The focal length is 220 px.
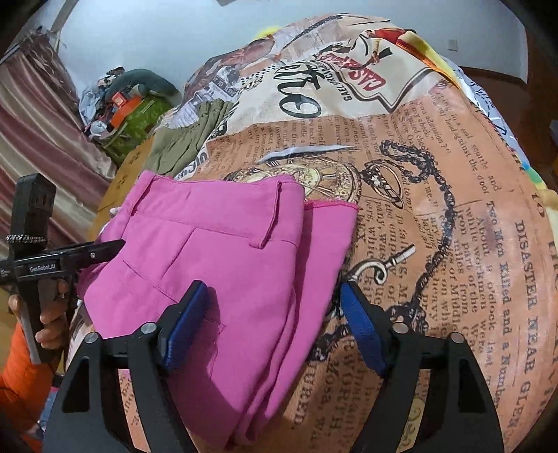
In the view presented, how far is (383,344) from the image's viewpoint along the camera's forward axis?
6.2 cm

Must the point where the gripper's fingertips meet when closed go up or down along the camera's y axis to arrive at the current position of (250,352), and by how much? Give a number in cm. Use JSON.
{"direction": "down", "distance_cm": 1.9}

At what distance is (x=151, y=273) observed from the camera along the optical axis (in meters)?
0.134

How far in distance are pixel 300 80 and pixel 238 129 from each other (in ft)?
0.403

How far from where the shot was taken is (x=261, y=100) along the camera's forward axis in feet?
0.921

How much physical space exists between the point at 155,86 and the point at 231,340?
182.1 cm

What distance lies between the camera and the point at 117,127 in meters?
1.149

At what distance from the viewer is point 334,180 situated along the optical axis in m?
0.172

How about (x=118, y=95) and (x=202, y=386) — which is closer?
(x=202, y=386)

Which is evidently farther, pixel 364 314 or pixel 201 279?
pixel 201 279

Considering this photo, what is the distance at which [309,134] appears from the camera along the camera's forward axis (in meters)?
0.243

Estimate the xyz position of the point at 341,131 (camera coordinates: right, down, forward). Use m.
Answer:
(0.085, -0.122, 0.235)

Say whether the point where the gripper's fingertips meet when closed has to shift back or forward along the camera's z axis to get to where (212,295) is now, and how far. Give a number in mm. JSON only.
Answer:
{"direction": "back", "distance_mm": 19}

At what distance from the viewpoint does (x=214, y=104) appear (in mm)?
412

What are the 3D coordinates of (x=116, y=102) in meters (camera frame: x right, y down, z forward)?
(-1.136, -0.935, 1.049)

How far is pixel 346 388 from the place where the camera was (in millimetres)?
80

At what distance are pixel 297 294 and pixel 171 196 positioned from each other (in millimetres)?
142

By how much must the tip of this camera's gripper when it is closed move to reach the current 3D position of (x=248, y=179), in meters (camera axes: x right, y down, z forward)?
(-0.024, -0.086, 0.070)

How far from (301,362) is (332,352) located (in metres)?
0.017

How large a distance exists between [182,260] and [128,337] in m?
0.074

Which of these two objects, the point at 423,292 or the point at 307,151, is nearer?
the point at 423,292

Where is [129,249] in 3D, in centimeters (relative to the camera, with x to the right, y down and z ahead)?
(-12.5, 1.6, 15.7)

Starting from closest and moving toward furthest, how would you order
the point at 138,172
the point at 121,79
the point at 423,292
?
the point at 423,292 < the point at 138,172 < the point at 121,79

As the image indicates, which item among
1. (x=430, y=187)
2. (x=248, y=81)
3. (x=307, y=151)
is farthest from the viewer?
(x=248, y=81)

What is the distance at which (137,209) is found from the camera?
0.189 metres

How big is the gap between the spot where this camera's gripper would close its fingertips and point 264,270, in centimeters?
2.5

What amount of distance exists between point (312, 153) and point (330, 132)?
0.126 feet
